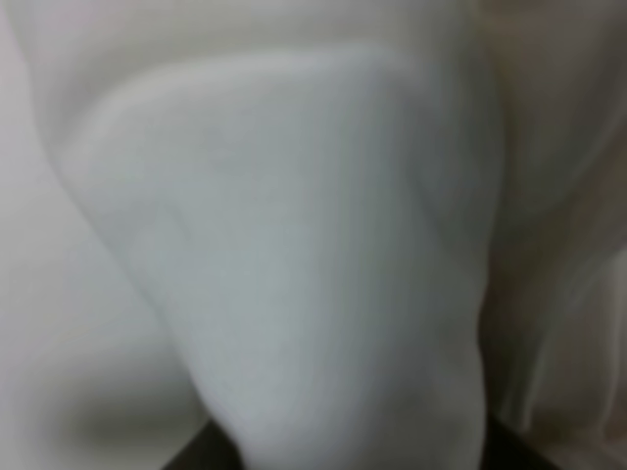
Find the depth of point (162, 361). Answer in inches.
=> 4.9 in
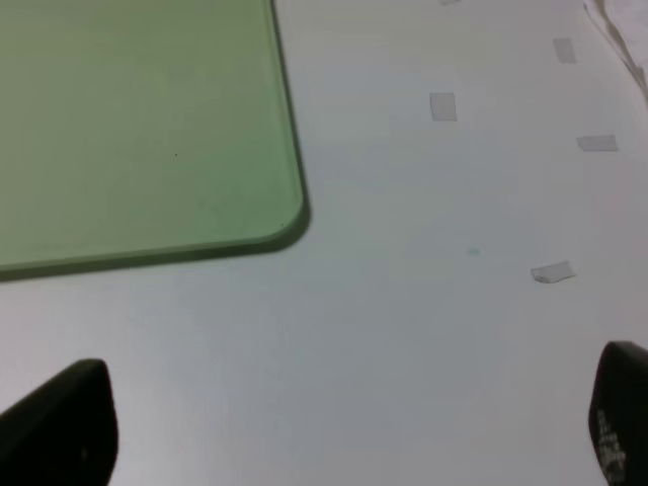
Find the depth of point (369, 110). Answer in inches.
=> 19.0 in
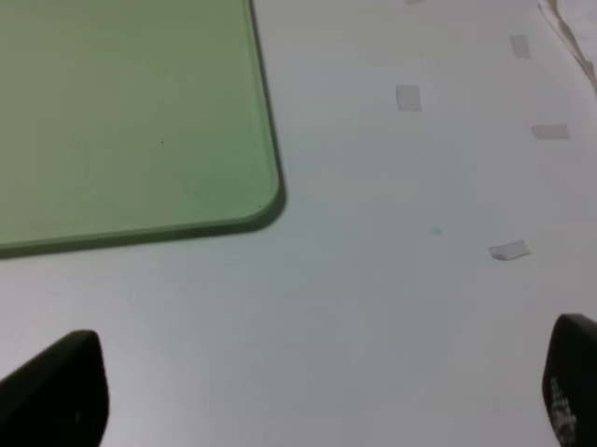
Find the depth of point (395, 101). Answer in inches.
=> 19.1 in
